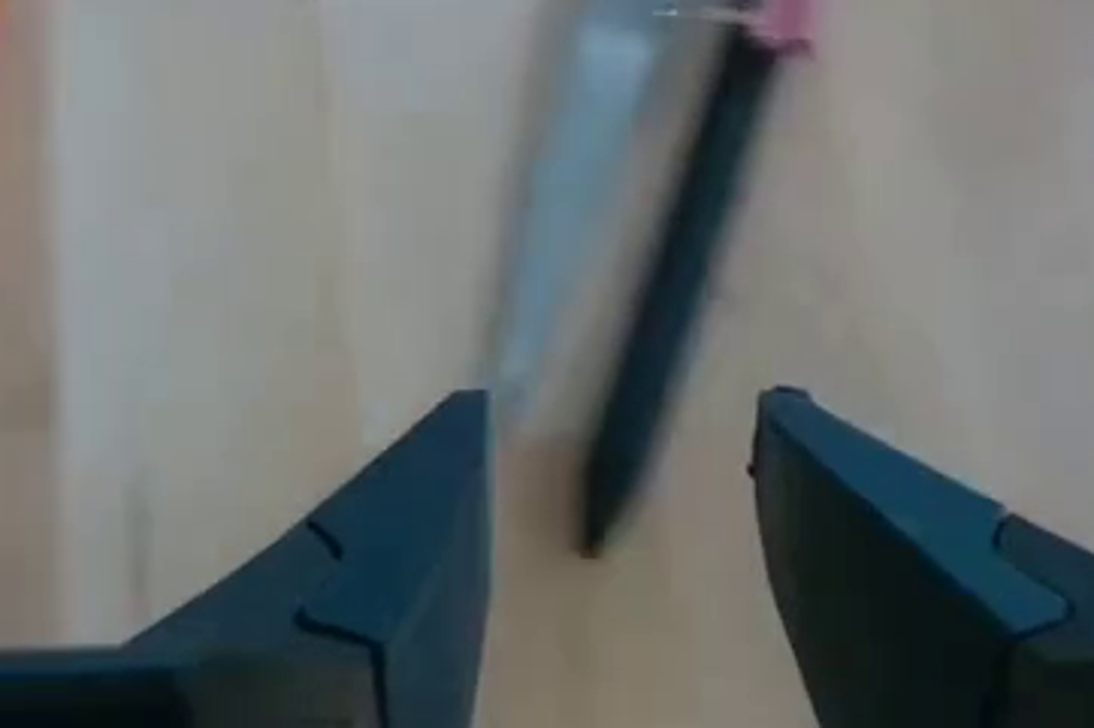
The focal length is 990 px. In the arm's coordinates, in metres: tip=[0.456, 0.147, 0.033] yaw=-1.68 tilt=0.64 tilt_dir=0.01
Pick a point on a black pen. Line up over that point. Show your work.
Black pen: at (705, 179)
Where the gripper would land: (645, 459)
Offset right in the picture ≈ 0.011 m
Offset up in the picture ≈ 0.041 m
Picture right, in the arm's axes = (cos(yaw), sin(yaw)) = (cos(-1.68), sin(-1.68)) = (-0.109, -0.994)
Picture up, in the arm's axes = (-sin(yaw), cos(yaw)) = (0.994, -0.109)
Move = offset right × picture right + offset up × picture up = 0.011 × (-0.109, -0.994) + 0.041 × (0.994, -0.109) = (0.040, -0.015) m
New position = tip + move = (0.456, 0.147) + (0.040, -0.015) = (0.496, 0.132) m
Distance to move = √(0.040² + (-0.015)²) = 0.043 m
Already lined up (within 0.02 m)? 0.043 ≥ 0.02, so no
